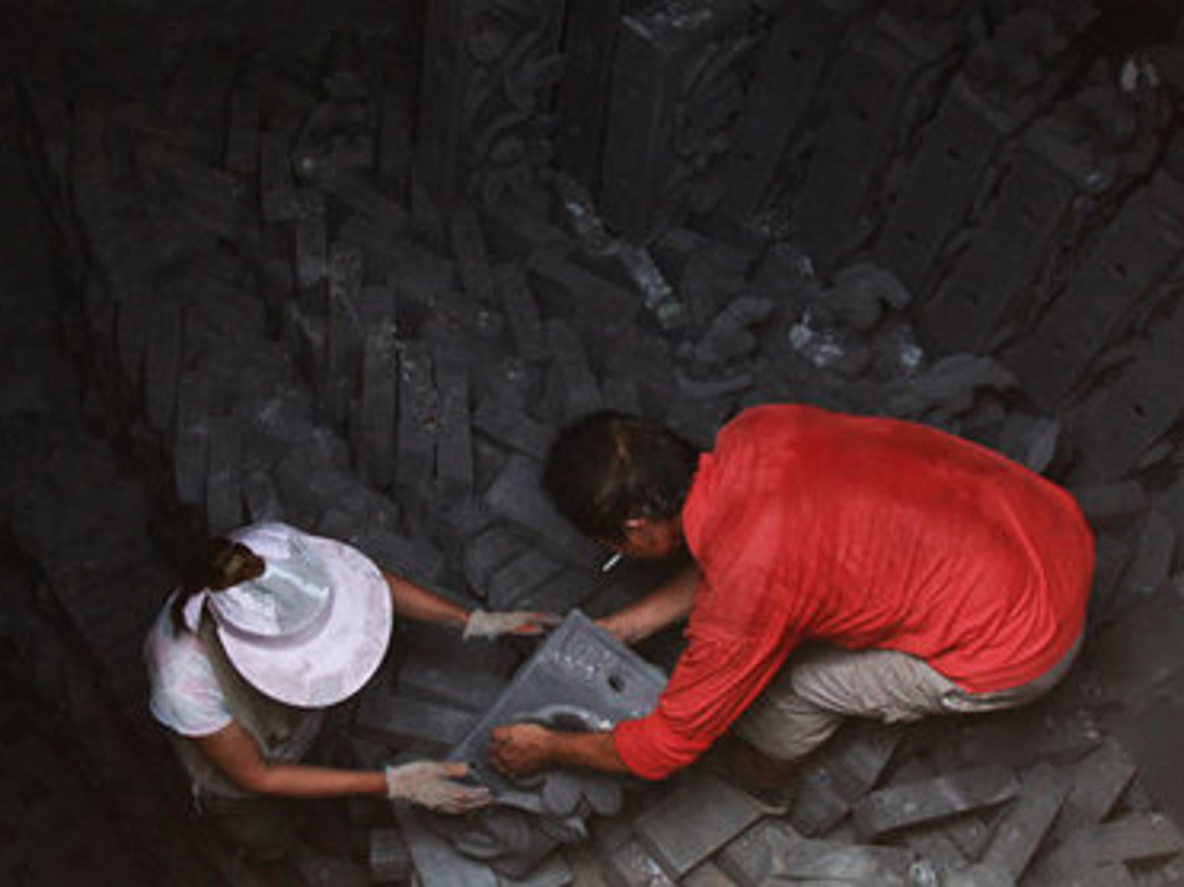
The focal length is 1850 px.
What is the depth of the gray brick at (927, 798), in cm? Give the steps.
Edge pixels: (855, 819), (1019, 782)
True size: about 39.2 cm
Apparent size = sqrt((1019 - 855)^2 + (819 - 782)^2) = 168 px
Depth = focal length * true size / apparent size = 1850 * 39.2 / 168 = 431.7 cm
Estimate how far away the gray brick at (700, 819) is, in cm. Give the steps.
Edge pixels: (662, 865), (755, 797)
True size: about 26.8 cm
Apparent size = sqrt((755 - 662)^2 + (865 - 797)^2) = 115 px
Depth = focal length * true size / apparent size = 1850 * 26.8 / 115 = 431.1 cm
